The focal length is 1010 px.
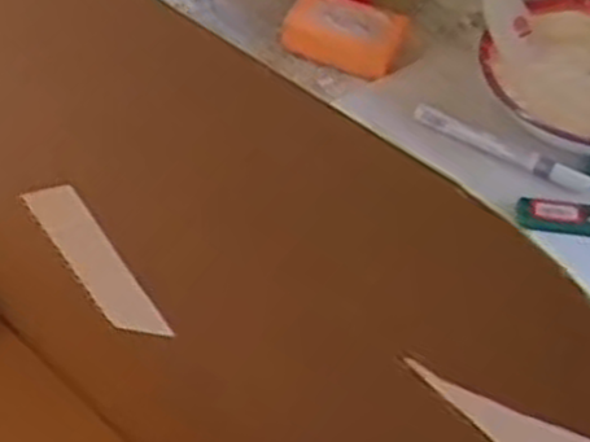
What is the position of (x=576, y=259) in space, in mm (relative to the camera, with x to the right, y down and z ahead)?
(200, 28, 721)

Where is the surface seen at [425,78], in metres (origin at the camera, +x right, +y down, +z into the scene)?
(0.104, -0.114, 0.807)

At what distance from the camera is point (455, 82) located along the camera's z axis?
82.0 cm

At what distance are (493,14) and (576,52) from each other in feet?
0.234

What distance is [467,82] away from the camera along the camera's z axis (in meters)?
0.825

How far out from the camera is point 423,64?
82.7 cm

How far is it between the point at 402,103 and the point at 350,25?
0.083 metres

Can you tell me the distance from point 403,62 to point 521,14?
10.1 centimetres

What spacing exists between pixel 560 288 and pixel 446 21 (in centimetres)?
66.3

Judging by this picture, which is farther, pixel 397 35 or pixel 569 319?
pixel 397 35

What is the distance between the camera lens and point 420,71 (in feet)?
2.668

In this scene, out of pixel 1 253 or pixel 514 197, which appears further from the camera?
pixel 514 197

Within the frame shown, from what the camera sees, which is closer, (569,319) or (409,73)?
(569,319)

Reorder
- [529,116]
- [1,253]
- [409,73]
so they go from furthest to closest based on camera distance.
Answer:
[409,73] > [529,116] > [1,253]

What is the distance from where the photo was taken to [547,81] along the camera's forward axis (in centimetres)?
75.7

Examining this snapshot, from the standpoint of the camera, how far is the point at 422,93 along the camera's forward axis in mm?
792

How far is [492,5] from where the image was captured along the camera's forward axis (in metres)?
0.771

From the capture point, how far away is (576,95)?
2.474ft

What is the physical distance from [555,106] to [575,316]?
0.540 m

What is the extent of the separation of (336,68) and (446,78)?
0.090 meters

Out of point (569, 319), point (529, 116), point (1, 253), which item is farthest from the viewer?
point (529, 116)

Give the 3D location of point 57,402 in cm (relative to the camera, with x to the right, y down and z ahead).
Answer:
(-14.1, 10.8, 59.7)

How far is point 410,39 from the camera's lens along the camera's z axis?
834mm
